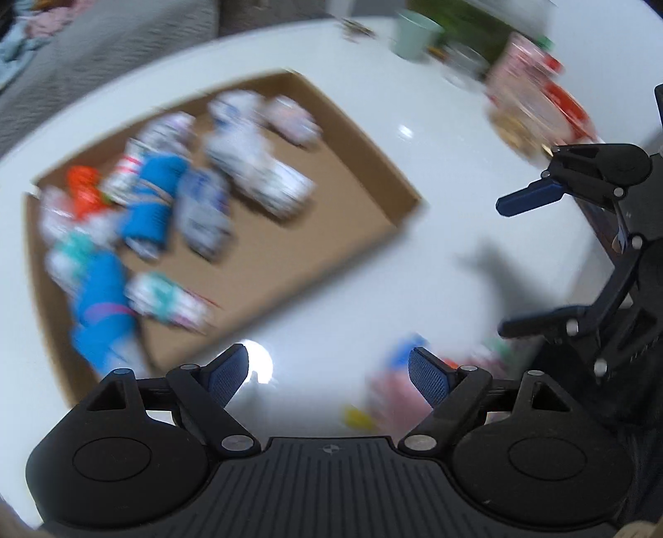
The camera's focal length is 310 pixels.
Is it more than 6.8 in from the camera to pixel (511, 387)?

No

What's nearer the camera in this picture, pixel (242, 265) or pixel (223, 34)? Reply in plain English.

Pixel (242, 265), I think.

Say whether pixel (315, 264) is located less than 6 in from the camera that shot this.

No

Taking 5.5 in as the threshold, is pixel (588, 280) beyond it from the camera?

Yes

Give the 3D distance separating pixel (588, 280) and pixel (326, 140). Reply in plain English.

About 15.7 in apart.

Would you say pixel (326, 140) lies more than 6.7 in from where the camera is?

Yes

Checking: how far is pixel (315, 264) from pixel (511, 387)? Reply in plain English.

That's roughly 7.5 in.

